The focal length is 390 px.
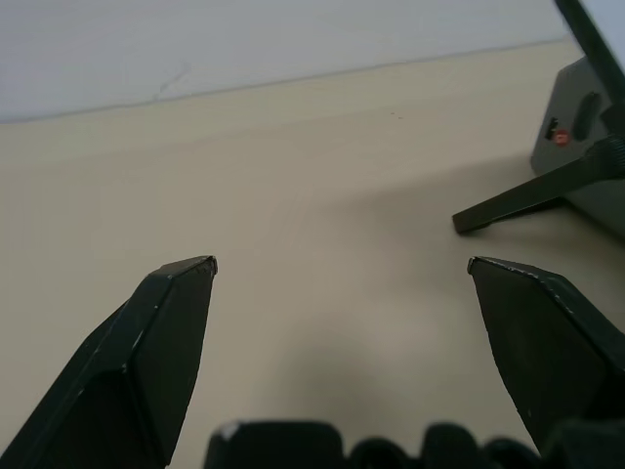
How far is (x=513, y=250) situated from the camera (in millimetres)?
195

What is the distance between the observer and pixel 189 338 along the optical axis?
3.14 inches

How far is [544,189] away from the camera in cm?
15.6

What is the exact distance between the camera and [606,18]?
118 mm

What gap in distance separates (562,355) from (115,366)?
74 millimetres

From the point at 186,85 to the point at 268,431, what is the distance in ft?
1.642

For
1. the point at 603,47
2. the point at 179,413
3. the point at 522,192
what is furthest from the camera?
the point at 522,192

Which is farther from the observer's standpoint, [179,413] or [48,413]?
[179,413]

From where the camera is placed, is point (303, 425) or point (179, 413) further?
point (179, 413)

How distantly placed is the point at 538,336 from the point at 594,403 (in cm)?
1.5

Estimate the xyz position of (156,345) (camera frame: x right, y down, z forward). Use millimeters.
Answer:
(-27, 19, 66)

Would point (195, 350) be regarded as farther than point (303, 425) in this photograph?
Yes

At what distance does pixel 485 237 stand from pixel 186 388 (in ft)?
0.576

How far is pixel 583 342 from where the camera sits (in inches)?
2.46

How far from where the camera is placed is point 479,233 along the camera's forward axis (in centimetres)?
20.8

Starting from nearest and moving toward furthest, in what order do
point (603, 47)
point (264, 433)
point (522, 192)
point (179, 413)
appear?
point (264, 433)
point (179, 413)
point (603, 47)
point (522, 192)

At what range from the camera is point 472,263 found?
0.103 m

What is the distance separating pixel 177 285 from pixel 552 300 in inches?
2.76

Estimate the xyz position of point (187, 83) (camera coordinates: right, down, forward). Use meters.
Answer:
(-0.156, -0.191, 0.477)

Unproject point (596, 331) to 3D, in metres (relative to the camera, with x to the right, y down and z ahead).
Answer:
(0.047, 0.016, 0.063)

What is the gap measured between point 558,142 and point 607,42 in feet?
0.347

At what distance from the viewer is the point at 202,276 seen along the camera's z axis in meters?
0.090

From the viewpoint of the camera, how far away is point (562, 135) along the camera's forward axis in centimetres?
20.8
